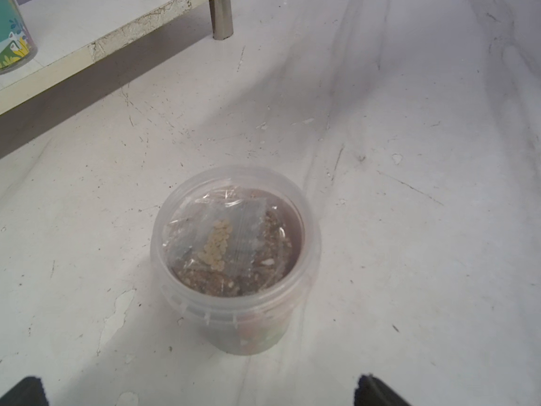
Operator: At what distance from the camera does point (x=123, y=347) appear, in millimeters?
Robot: roughly 159 millimeters
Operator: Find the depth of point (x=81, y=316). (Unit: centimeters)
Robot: roughly 16.9 centimeters
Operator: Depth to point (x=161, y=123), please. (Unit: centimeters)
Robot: roughly 28.4 centimeters
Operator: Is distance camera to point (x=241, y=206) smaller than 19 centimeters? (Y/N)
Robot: Y
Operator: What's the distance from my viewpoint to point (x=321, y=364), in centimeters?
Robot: roughly 15.8 centimeters
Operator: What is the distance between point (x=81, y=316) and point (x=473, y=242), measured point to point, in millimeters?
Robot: roughly 228 millimeters
